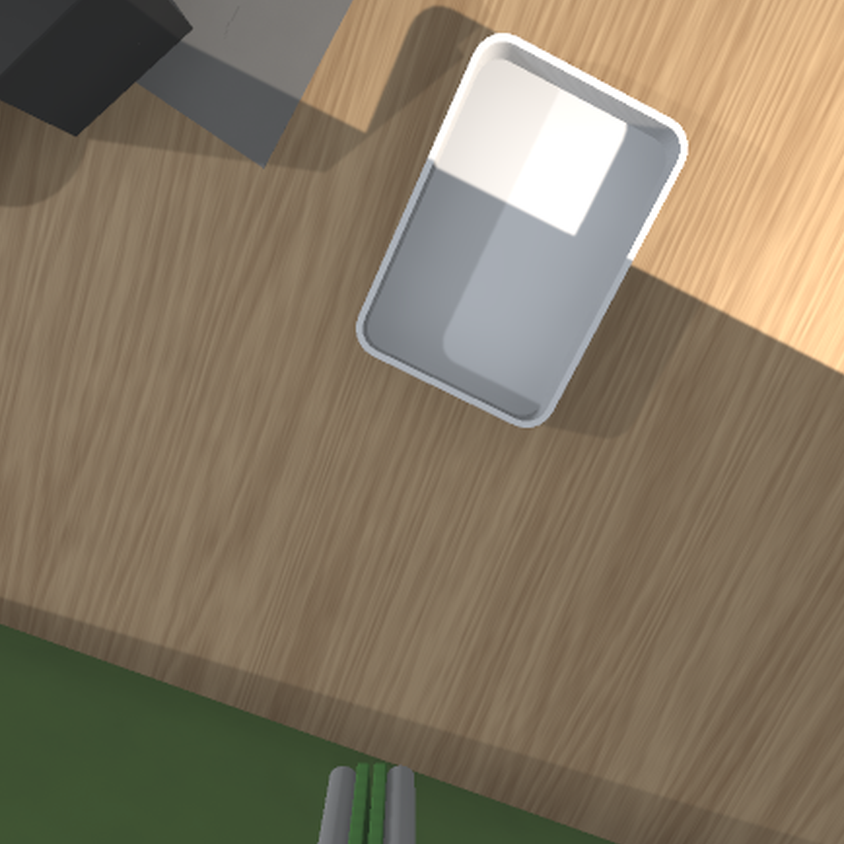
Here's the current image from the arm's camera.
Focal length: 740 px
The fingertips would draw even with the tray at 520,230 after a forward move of 0.310 m.
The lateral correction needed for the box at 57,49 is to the left.
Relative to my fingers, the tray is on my right.
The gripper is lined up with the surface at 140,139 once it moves 0.132 m left and 0.151 m up.
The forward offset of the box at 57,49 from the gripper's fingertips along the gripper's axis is 0.258 m.
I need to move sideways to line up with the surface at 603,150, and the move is 0.101 m right.
